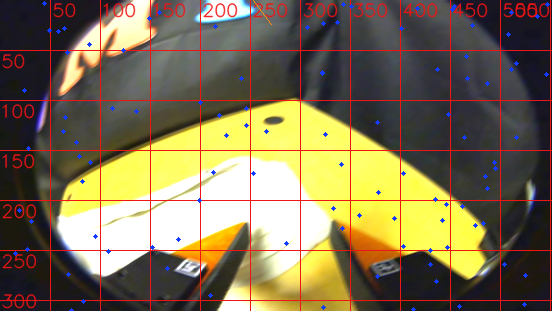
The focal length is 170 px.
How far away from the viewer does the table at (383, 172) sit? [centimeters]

23.9

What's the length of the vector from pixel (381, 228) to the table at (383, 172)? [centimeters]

11.6

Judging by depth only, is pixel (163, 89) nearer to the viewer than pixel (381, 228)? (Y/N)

N.

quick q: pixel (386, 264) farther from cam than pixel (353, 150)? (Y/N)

N.

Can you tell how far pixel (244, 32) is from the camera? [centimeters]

34.3

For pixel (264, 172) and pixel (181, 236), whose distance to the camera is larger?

pixel (264, 172)

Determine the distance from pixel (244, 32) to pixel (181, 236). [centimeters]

53.0

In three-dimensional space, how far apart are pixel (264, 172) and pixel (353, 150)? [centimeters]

17.6

